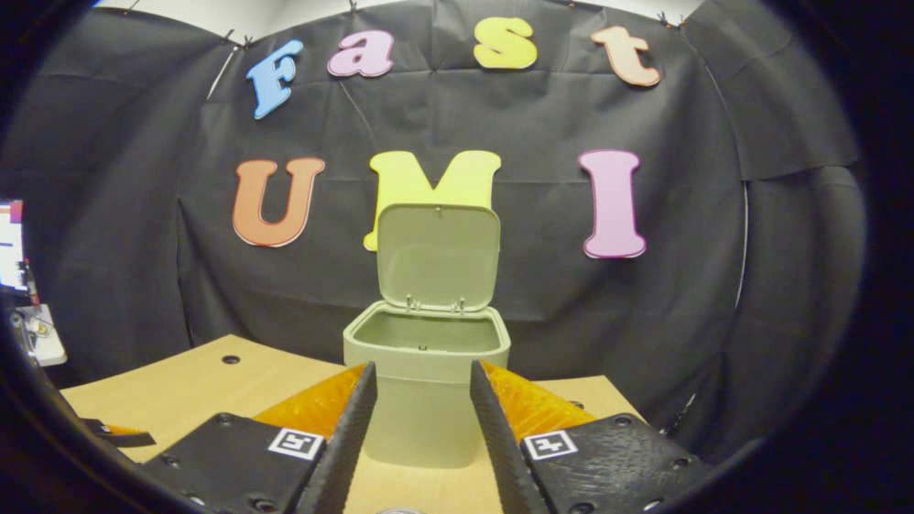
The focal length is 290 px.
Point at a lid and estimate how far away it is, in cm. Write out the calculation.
Pixel: (435, 237)
Edge pixels: (378, 254), (497, 260)
Span in the image = √((497 - 378)² + (260 - 254)²) = 119 px
Actual span ≈ 19.9 cm
Depth = focal length × actual span / span in the image = 290 × 19.9 / 119 = 48.5 cm
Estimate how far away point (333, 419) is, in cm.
7.9
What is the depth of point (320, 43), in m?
0.812
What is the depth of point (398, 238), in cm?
48.0
